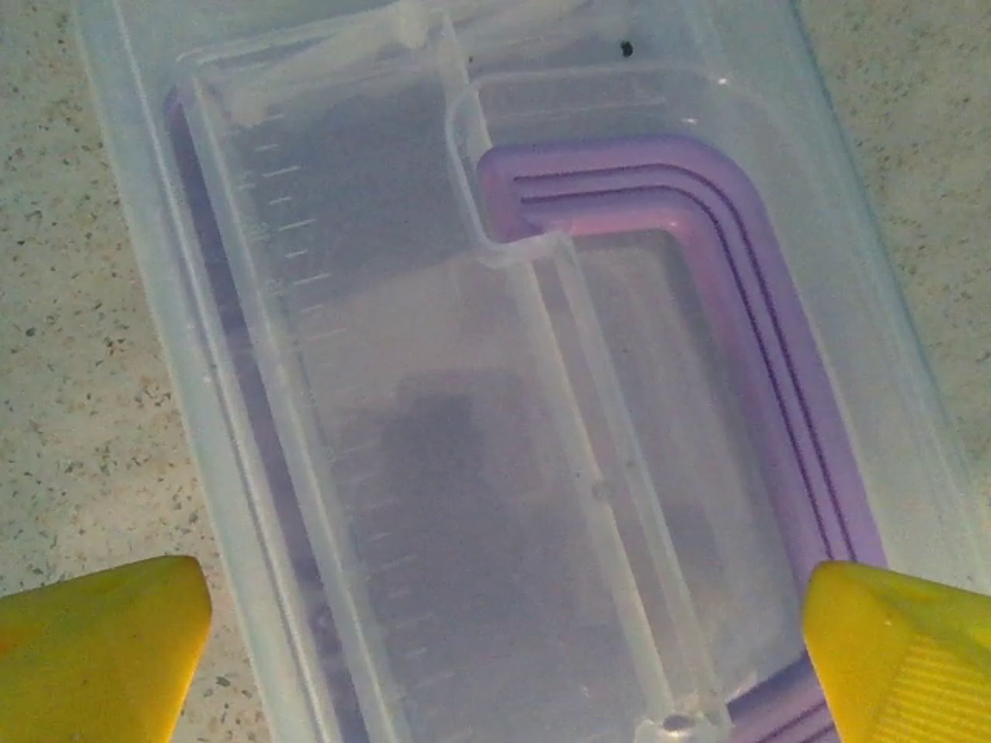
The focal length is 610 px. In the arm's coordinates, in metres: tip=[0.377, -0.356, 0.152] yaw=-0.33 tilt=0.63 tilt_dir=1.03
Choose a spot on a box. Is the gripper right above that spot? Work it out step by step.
Box: at (456, 362)
Spot straight below the gripper: (452, 513)
Error right in the image ~ 0.000 m
Error up in the image ~ 0.056 m
Image right, in the arm's axes = (cos(yaw), sin(yaw)) = (cos(-0.33), sin(-0.33)) = (0.946, -0.324)
Image up, in the arm's axes = (-sin(yaw), cos(yaw)) = (0.324, 0.946)
Move = error right * image right + error up * image up = 0.000 * (0.946, -0.324) + 0.056 * (0.324, 0.946) = (0.018, 0.053) m
New position = tip + move = (0.377, -0.356) + (0.018, 0.053) = (0.395, -0.303) m
Length of the move = sqrt(0.018**2 + 0.053**2) = 0.056 m
Lined up (within 0.02 m)? 0.056 >= 0.02, so no
